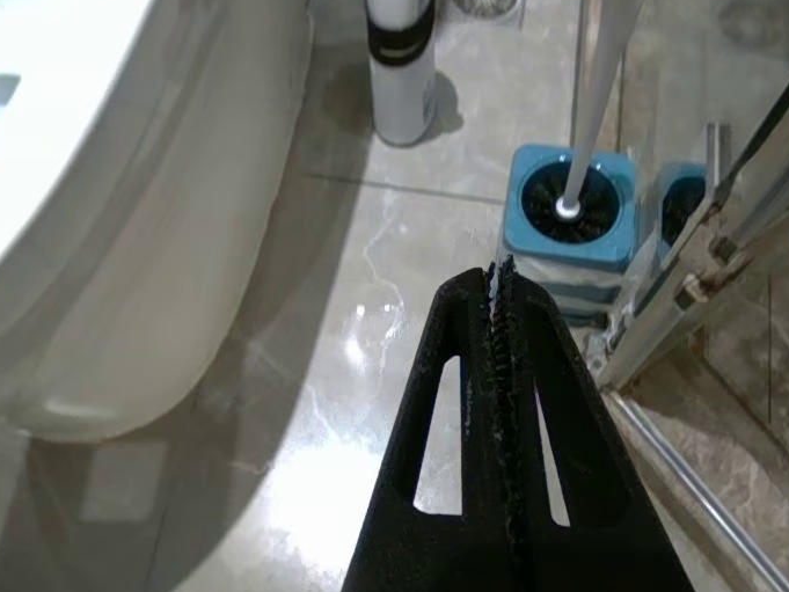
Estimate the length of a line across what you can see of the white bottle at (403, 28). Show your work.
Physical span ~ 6.2 cm
Opposite edges: (366, 30), (433, 28)
Span in the image = sqrt((433 - 366)**2 + (30 - 28)**2) = 67 px
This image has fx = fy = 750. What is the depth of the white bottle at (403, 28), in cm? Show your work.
Depth = focal length * physical span / span in the image = 750 * 6.2 / 67 = 69.4 cm
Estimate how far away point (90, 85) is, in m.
0.36
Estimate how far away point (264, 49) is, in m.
0.71
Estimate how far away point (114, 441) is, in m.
0.71
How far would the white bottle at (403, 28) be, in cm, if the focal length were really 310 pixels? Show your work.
Depth = focal length * physical span / span in the image = 310 * 6.2 / 67 = 28.7 cm
